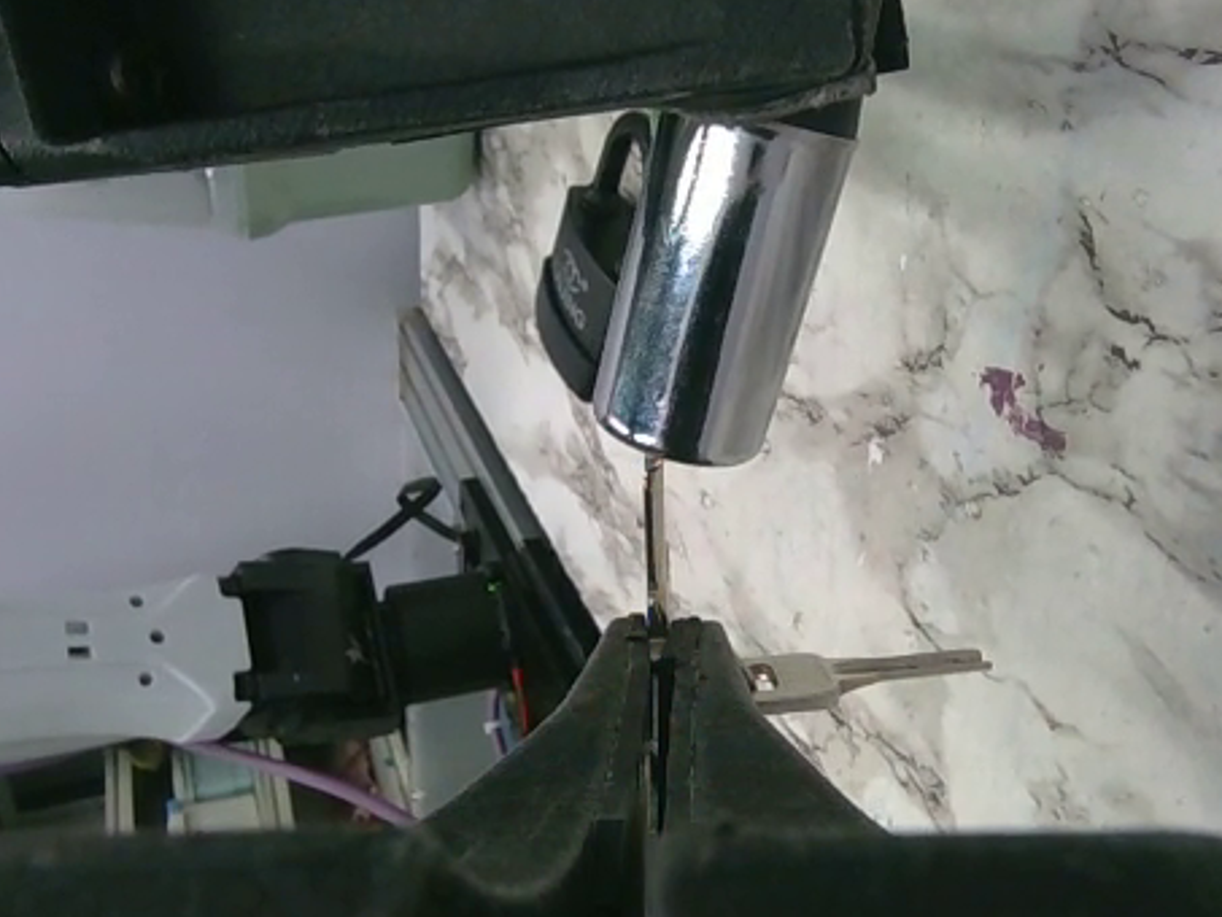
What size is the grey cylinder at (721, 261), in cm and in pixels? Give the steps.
Physical span ≈ 3.7 cm
Opposite edges: (668, 456), (758, 126)
Span in pixels = √((758 - 668)² + (456 - 126)²) = 342 px
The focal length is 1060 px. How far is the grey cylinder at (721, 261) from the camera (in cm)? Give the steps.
Depth = focal length × physical span / span in pixels = 1060 × 3.7 / 342 = 11.5 cm
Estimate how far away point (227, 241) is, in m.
0.678
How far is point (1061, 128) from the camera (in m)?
0.182
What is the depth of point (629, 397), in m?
0.121
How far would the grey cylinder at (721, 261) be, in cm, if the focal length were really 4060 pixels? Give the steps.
Depth = focal length × physical span / span in pixels = 4060 × 3.7 / 342 = 43.9 cm
